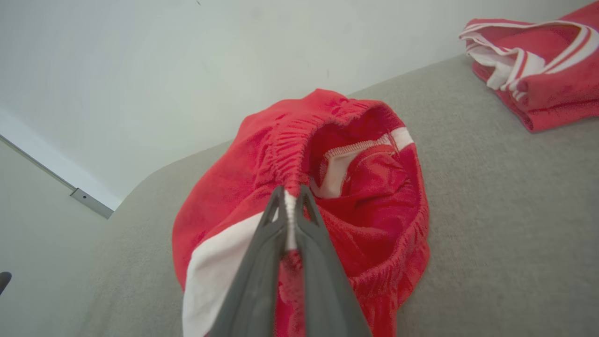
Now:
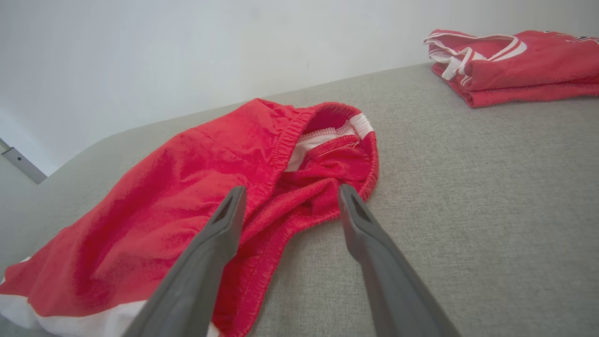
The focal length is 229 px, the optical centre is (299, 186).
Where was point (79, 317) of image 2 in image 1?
out of view
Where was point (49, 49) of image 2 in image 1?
[91, 103]
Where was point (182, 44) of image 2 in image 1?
[202, 78]
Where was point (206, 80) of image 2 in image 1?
[230, 106]
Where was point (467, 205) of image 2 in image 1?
[534, 291]
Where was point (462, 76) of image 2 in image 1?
[514, 91]
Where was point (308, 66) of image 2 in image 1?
[329, 74]
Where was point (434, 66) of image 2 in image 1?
[476, 64]
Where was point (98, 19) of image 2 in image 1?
[126, 69]
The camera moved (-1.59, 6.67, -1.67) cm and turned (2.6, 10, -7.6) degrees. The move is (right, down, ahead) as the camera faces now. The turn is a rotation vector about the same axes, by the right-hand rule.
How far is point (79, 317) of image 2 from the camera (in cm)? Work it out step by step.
Match in image 1: out of view, so can't triangulate
Estimated depth ≈ 15.8 cm
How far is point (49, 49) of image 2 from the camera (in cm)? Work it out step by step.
Match in image 1: (91, 103)
Lens distortion: too large to triangulate
Estimated depth ≈ 61.0 cm
